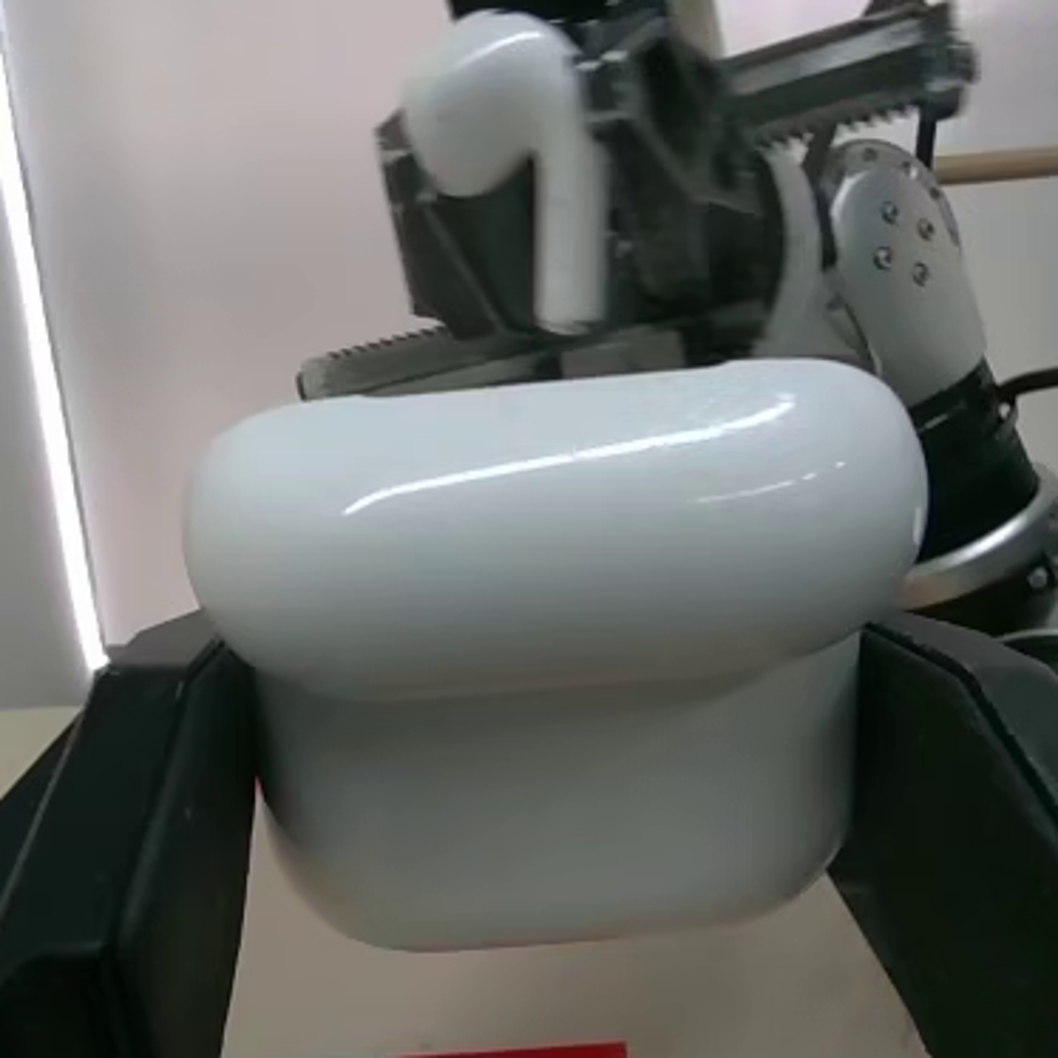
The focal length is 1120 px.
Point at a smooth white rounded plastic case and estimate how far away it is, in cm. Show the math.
Pixel: (546, 619)
Endpoints: (262, 687), (855, 633)
Size in pixels = sqrt((855 - 262)**2 + (687 - 633)**2) = 595 px
Actual size ~ 4.4 cm
Depth = focal length * actual size / size in pixels = 1120 * 4.4 / 595 = 8.3 cm
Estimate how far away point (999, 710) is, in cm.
7.4
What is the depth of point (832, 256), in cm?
27.0
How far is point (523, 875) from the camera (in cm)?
9.1
